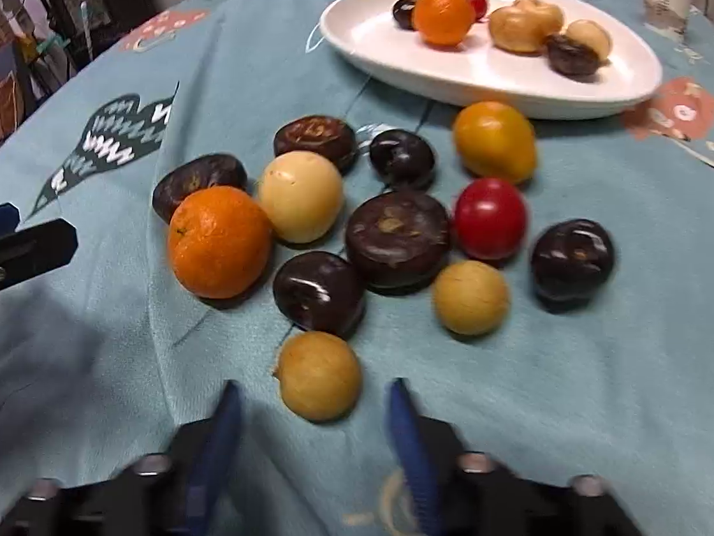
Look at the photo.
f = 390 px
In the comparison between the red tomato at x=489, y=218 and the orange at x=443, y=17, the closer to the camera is the red tomato.
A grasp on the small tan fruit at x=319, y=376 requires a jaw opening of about 1.0 in.
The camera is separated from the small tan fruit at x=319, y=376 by 4.4 in.
